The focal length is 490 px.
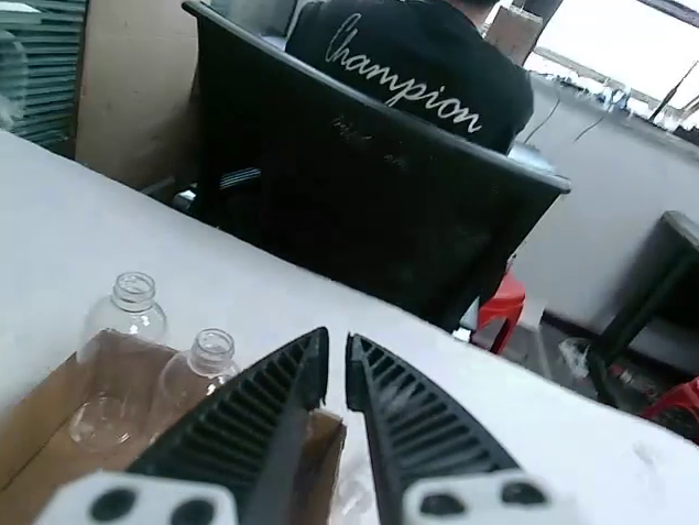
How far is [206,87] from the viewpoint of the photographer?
626mm

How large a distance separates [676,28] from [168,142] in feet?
6.122

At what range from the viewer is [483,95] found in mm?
792

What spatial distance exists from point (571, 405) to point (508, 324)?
105.4cm

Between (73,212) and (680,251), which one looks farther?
(680,251)

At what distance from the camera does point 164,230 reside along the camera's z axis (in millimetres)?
493

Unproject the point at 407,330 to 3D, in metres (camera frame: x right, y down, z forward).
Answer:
(0.060, 0.070, 0.504)

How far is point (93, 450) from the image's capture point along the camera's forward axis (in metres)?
0.285

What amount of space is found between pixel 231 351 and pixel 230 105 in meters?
0.444

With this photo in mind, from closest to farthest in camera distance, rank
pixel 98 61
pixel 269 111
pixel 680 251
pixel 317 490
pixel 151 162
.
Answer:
pixel 317 490, pixel 269 111, pixel 98 61, pixel 151 162, pixel 680 251

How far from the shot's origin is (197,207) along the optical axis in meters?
0.768

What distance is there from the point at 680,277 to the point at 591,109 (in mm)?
717

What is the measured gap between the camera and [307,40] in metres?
0.837

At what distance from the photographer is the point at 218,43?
0.557 metres

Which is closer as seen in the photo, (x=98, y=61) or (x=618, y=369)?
(x=98, y=61)

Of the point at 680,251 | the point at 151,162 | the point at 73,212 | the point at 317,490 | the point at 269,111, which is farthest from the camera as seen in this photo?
the point at 680,251

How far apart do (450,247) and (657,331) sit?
1.921 m

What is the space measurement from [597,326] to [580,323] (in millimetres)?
72

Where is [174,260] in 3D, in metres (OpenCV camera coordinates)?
(-0.160, -0.002, 0.459)

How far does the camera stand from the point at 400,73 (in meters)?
0.781

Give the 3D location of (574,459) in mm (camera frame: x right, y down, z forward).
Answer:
(198, 174, 435)

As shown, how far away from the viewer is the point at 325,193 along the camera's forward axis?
0.638m

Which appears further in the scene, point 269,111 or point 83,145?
point 83,145
